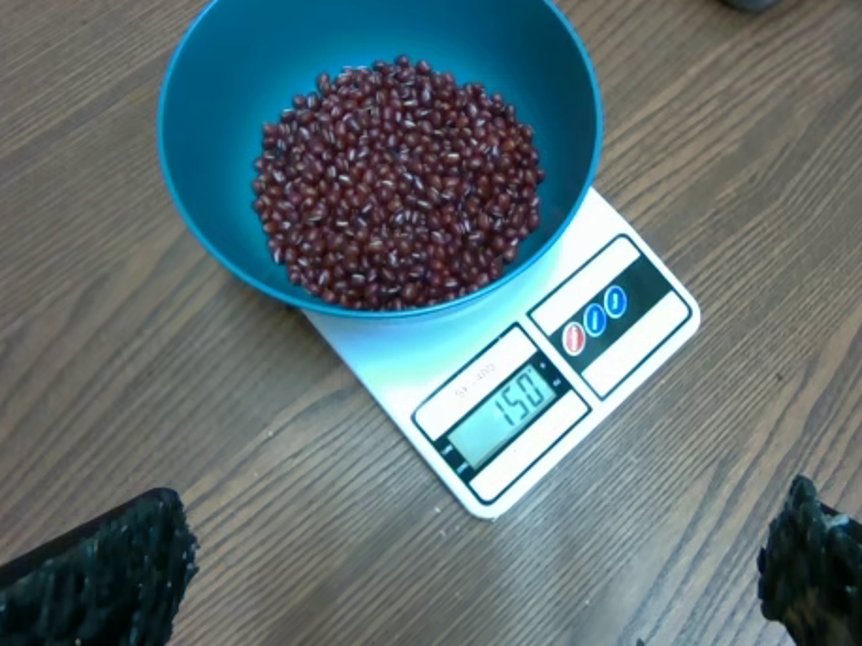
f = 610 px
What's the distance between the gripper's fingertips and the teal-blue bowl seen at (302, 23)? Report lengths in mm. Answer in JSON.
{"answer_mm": 254}
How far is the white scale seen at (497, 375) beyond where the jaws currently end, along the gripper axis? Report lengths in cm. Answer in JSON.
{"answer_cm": 17.5}
